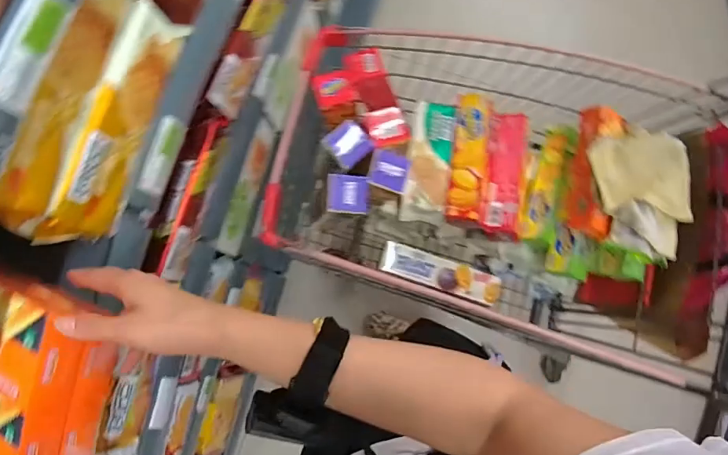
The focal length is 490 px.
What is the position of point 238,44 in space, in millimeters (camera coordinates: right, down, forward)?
(-177, -273, 658)

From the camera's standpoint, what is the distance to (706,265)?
623 millimetres

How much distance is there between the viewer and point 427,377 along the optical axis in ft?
1.01

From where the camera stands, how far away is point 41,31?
24.1 cm

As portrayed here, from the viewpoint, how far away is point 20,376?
0.951ft

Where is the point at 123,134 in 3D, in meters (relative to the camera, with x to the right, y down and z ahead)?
(-0.224, -0.093, 0.411)

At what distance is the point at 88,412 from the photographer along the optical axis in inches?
14.60

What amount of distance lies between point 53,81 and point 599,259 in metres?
0.77

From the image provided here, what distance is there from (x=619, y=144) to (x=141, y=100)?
2.035ft

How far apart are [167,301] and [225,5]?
1.197 feet

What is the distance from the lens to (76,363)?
1.128ft

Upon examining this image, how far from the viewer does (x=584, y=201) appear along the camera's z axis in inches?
26.83

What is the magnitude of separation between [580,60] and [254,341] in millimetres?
610

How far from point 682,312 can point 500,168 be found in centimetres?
38.8

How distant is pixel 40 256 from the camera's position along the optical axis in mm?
428

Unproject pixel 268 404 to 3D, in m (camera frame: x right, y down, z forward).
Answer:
(-0.068, 0.127, 0.327)

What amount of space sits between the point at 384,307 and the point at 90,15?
3.339ft

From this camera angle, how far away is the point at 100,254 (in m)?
0.44
